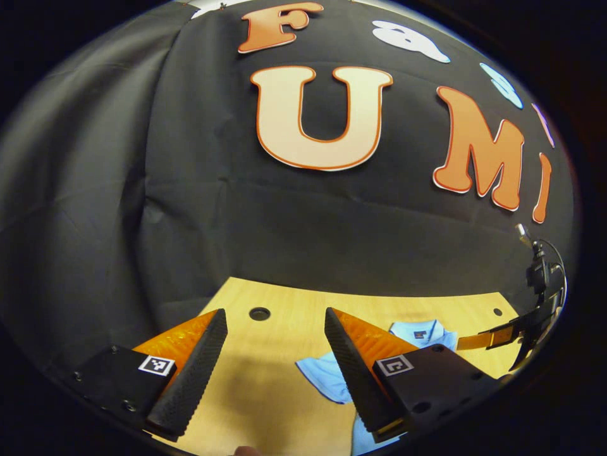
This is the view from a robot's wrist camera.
Looking through the camera, the flat sleeve at (324, 380) is about 28.0 centimeters away.
Of point (360, 116) and point (274, 163), the one farther from the camera is point (274, 163).
The camera sees point (131, 312) at a depth of 34.5 centimeters.
Between point (172, 123) and point (341, 308), the greater distance from the camera belongs to point (341, 308).
Straight-line distance, the flat sleeve at (324, 380) to point (274, 163): 55.5 centimeters.
